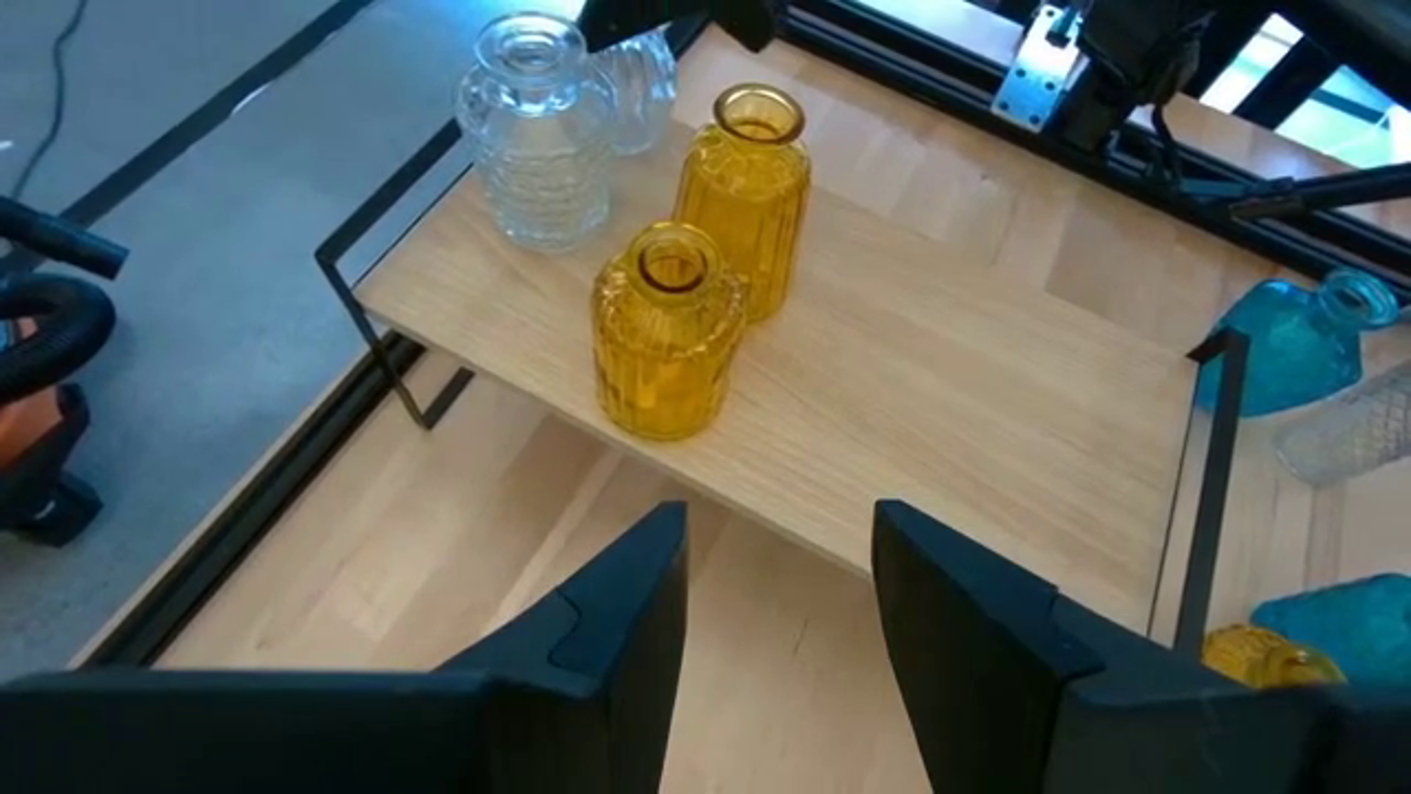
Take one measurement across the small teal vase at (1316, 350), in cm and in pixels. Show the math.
True span ≈ 7.6 cm
Edges: (1299, 288), (1329, 394)
Span in pixels = √((1329 - 1299)² + (394 - 288)²) = 110 px
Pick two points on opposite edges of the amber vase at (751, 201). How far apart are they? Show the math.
True span ≈ 5.4 cm
Edges: (679, 187), (803, 212)
Span in pixels = √((803 - 679)² + (212 - 187)²) = 126 px
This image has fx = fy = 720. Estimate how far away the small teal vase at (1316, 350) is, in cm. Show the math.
Depth = focal length × true span / span in pixels = 720 × 7.6 / 110 = 49.7 cm
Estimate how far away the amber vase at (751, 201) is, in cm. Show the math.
Depth = focal length × true span / span in pixels = 720 × 5.4 / 126 = 30.9 cm
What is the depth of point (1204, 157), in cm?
67.2
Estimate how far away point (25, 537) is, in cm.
114.1
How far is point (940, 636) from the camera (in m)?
0.08
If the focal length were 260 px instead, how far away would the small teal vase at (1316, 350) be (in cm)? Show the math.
Depth = focal length × true span / span in pixels = 260 × 7.6 / 110 = 18.0 cm
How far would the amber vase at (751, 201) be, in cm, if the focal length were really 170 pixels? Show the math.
Depth = focal length × true span / span in pixels = 170 × 5.4 / 126 = 7.3 cm
